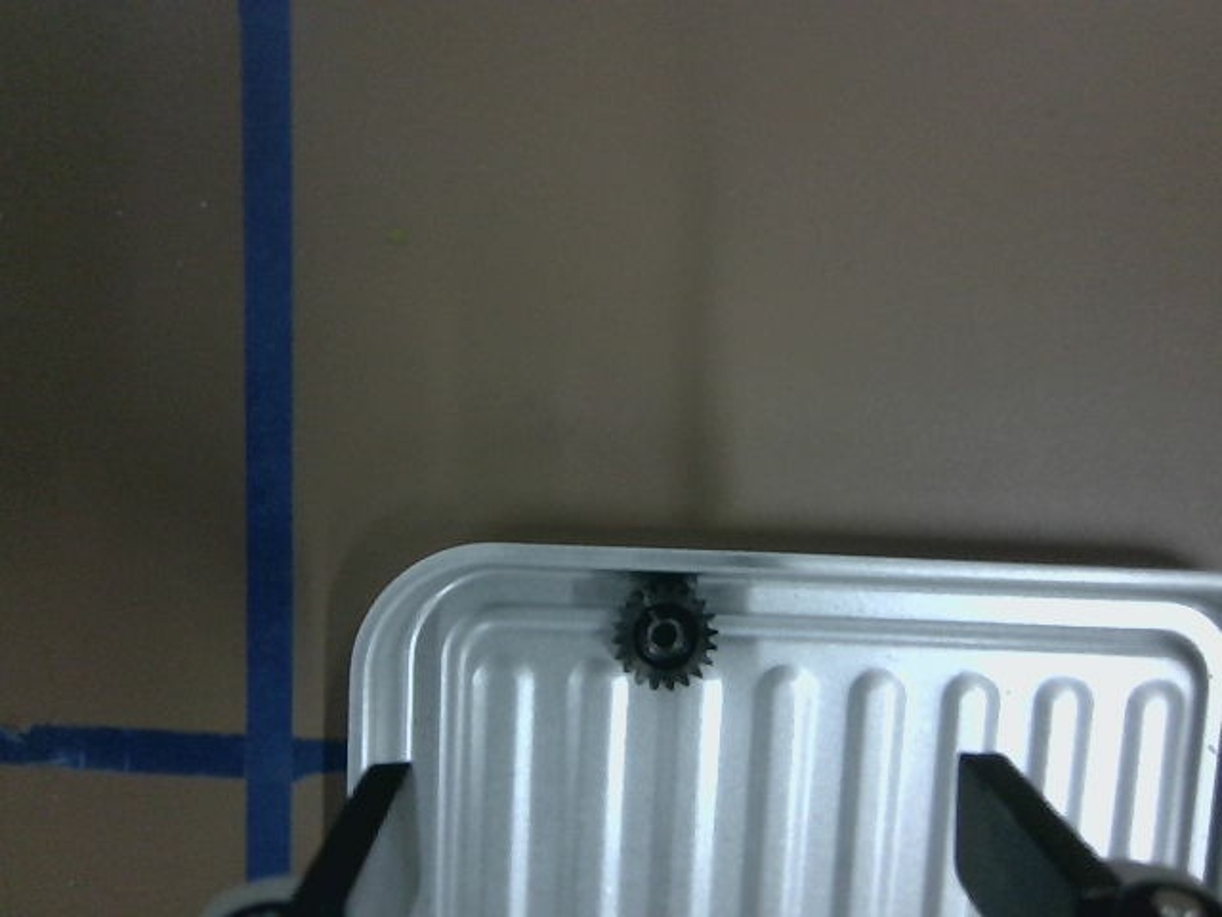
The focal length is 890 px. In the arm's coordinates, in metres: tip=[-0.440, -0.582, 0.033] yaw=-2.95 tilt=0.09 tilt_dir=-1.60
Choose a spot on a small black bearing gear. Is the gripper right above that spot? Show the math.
Small black bearing gear: at (663, 635)
Spot straight below the gripper: (667, 722)
Offset right in the image ~ -0.001 m
Offset up in the image ~ 0.022 m
Image right, in the arm's axes = (cos(yaw), sin(yaw)) = (cos(-2.95), sin(-2.95)) = (-0.982, -0.190)
Image up, in the arm's axes = (-sin(yaw), cos(yaw)) = (0.190, -0.982)
Move = offset right * image right + offset up * image up = -0.001 * (-0.982, -0.190) + 0.022 * (0.190, -0.982) = (0.005, -0.021) m
Target = tip + move = (-0.440, -0.582) + (0.005, -0.021) = (-0.435, -0.603) m
Length of the move = sqrt(0.005**2 + (-0.021)**2) = 0.022 m
Lined up (within 0.02 m)? 0.022 >= 0.02, so no
